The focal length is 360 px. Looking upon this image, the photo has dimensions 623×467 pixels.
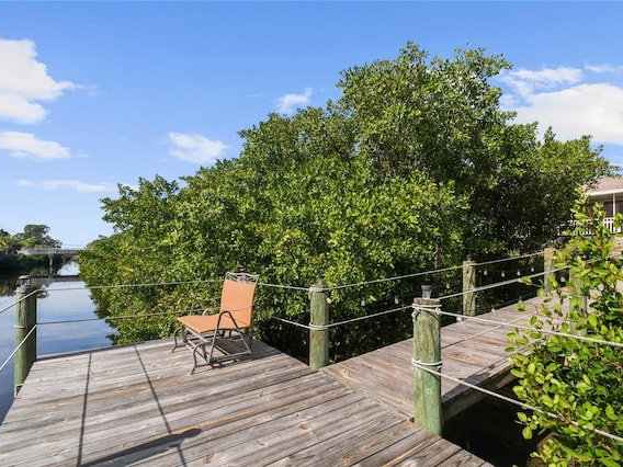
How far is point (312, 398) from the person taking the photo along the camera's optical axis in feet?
12.3

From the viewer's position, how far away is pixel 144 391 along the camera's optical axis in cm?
398

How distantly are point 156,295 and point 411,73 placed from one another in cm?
1056

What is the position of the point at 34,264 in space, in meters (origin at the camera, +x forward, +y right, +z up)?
(71.24, -52.54, -5.94)

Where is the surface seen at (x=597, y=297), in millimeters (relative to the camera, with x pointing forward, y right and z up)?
(2213, 1786, -401)

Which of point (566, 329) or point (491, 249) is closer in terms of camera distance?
point (566, 329)

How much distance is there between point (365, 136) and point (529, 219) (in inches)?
298

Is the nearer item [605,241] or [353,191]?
[605,241]

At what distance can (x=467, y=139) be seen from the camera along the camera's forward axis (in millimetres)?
9255

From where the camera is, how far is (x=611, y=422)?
1.77 m

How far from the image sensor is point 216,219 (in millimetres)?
7301

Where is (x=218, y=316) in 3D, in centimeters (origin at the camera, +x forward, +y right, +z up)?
(468, -117, -105)

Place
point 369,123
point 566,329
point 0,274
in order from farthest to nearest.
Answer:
point 0,274, point 369,123, point 566,329

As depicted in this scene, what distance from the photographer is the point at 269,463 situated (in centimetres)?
269

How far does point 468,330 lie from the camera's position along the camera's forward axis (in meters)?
6.43

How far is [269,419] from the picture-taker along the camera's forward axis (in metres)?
3.32

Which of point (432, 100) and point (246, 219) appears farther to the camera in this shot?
point (432, 100)

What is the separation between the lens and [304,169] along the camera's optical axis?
32.1 feet

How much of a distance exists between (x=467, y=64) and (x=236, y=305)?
9.12 meters

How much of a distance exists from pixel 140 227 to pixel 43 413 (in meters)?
12.2

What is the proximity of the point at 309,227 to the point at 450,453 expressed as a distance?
510cm

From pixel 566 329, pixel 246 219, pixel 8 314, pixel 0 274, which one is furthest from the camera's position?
pixel 0 274

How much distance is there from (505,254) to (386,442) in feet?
40.9
